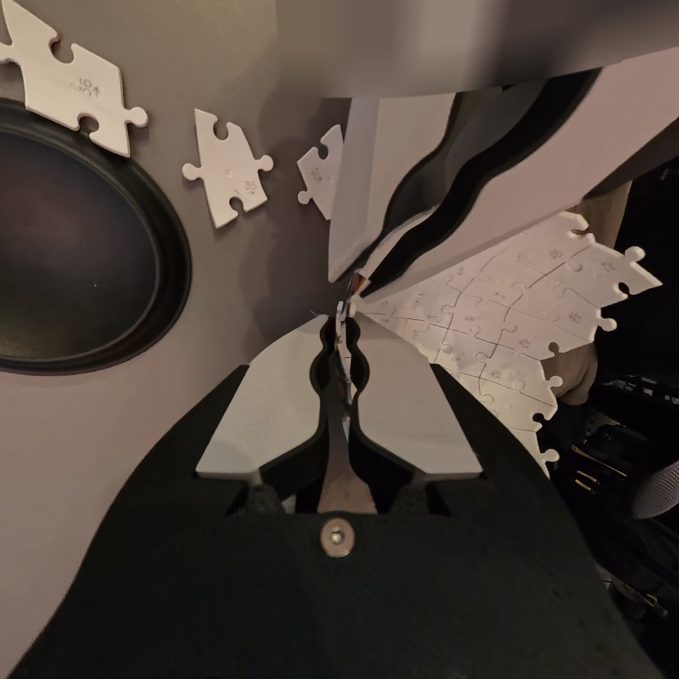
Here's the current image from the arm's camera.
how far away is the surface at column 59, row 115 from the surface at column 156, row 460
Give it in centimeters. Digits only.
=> 11.3
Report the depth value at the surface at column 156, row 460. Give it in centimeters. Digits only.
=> 6.5
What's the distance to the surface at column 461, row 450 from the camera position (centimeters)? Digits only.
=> 6.7
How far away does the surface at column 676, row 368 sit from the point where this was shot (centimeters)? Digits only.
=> 24.8
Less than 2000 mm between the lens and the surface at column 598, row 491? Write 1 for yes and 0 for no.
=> 1
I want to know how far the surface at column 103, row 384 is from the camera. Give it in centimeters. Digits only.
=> 12.0
